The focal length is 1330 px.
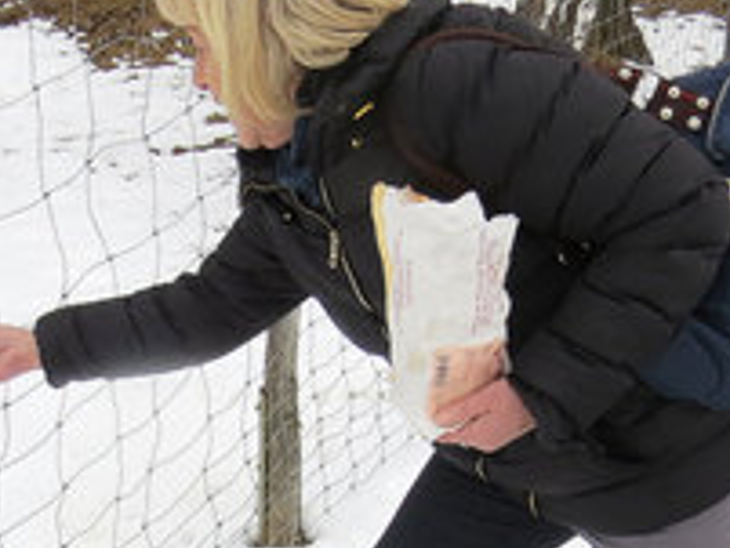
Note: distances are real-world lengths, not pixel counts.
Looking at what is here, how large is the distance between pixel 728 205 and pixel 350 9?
0.50m

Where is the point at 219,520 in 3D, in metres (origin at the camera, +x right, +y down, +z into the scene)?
(-0.44, 0.75, 3.96)

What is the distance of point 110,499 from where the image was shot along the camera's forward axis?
4219 millimetres

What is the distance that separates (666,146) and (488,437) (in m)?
0.40

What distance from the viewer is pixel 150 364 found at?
2183 millimetres

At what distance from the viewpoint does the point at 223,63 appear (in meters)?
1.72

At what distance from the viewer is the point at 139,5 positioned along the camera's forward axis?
35.2ft

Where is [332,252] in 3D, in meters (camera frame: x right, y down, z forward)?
(-0.05, -0.03, 1.81)

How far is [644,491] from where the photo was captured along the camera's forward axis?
174 cm

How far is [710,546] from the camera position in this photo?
1799mm

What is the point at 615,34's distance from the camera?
21.6ft

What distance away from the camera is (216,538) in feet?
12.7

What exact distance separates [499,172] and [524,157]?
34mm

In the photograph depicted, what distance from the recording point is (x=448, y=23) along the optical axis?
5.52ft

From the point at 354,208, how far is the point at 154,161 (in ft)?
19.4

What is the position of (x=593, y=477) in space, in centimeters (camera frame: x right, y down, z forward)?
(29, 26, 174)
